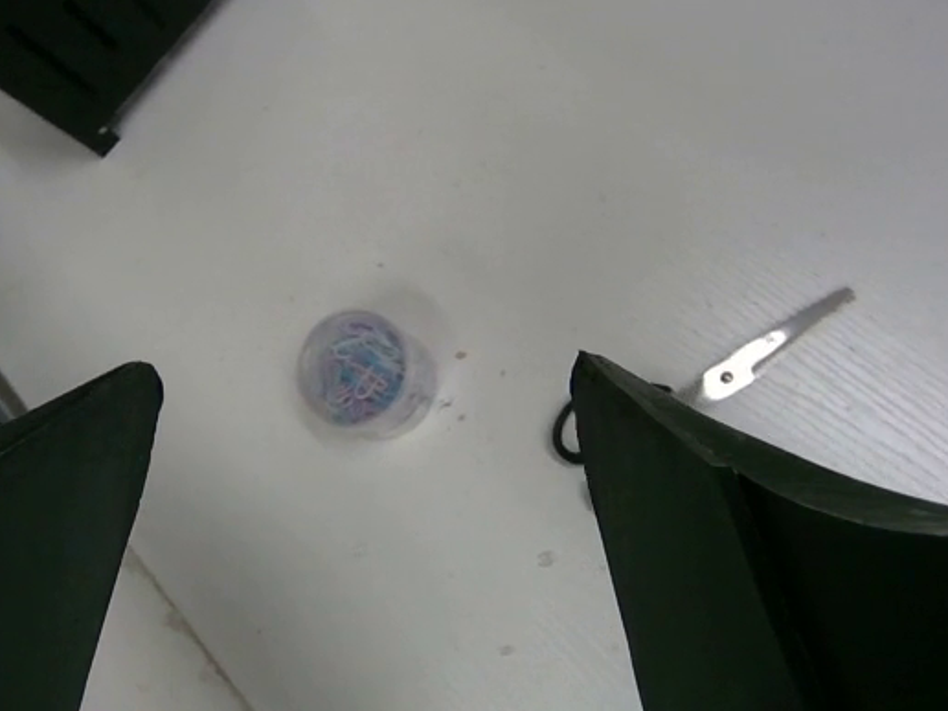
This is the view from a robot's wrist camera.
- How big is the gap between the gripper tips and the scissors, in centimeters? Tell me briefly.
- The distance from the fingertips to the scissors is 26.1 centimeters.
